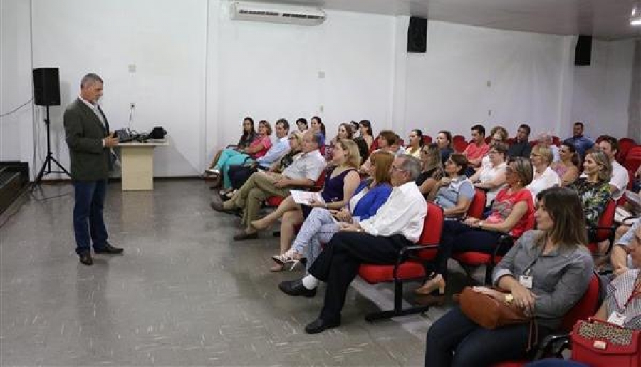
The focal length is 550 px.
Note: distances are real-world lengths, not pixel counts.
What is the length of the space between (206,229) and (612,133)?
10690 millimetres

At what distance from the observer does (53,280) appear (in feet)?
13.6

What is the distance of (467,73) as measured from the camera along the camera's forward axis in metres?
11.2

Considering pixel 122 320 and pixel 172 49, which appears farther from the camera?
pixel 172 49

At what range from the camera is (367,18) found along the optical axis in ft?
33.2

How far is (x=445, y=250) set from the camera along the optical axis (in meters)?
3.75

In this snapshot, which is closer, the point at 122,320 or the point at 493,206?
the point at 122,320

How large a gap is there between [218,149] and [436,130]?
4.44 meters

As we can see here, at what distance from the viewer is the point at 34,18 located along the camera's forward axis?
324 inches

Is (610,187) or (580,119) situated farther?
(580,119)

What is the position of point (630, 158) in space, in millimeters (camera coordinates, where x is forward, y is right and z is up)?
(7680, 4361, 350)

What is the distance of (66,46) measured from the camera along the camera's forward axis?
8.43 meters

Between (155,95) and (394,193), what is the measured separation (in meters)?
6.47

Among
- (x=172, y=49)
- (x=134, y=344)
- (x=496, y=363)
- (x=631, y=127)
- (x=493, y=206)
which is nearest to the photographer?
(x=496, y=363)

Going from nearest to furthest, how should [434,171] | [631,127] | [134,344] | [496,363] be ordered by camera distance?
[496,363] → [134,344] → [434,171] → [631,127]

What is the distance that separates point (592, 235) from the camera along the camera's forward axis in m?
4.14

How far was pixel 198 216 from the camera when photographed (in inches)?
254

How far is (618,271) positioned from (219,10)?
25.6 ft

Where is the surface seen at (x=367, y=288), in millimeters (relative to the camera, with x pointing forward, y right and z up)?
(4172, 356, -805)

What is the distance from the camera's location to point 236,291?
406 cm

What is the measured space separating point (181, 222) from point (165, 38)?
409 centimetres

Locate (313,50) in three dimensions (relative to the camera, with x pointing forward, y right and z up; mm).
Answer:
(9844, -135, 2387)

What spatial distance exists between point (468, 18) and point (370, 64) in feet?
6.53
